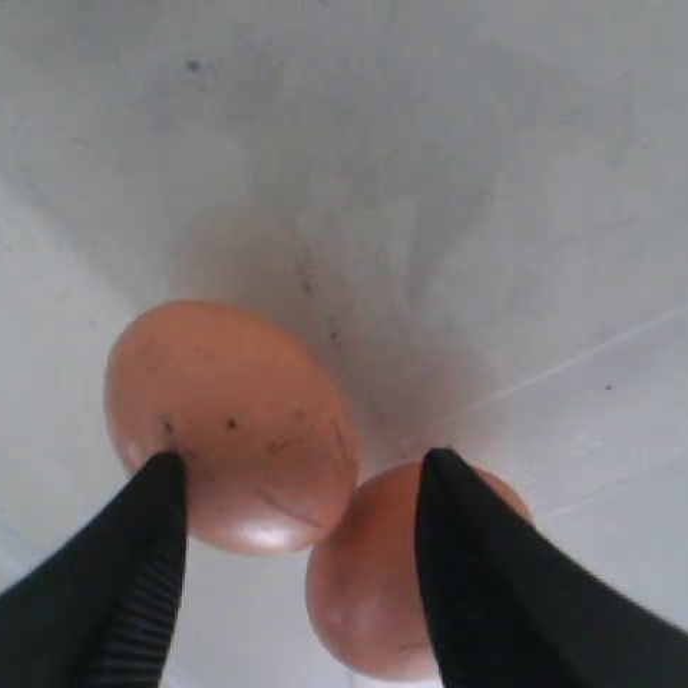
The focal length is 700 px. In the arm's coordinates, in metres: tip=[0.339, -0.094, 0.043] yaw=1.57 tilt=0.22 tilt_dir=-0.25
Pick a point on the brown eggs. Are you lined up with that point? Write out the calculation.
Brown eggs: pixel (228, 423)
Spot straight below the gripper: (301, 501)
Error right in the image ~ -0.012 m
Error up in the image ~ 0.014 m
Image right, in the arm's axes = (cos(yaw), sin(yaw)) = (cos(1.57), sin(1.57)) = (0.001, 1.000)
Image up, in the arm's axes = (-sin(yaw), cos(yaw)) = (-1.000, 0.001)
Move = error right * image right + error up * image up = -0.012 * (0.001, 1.000) + 0.014 * (-1.000, 0.001) = (-0.014, -0.012) m
Target = tip + move = (0.339, -0.094) + (-0.014, -0.012) = (0.325, -0.106) m
Length of the move = sqrt((-0.014)**2 + (-0.012)**2) = 0.018 m
Lined up (within 0.02 m)? 0.018 < 0.02, so yes
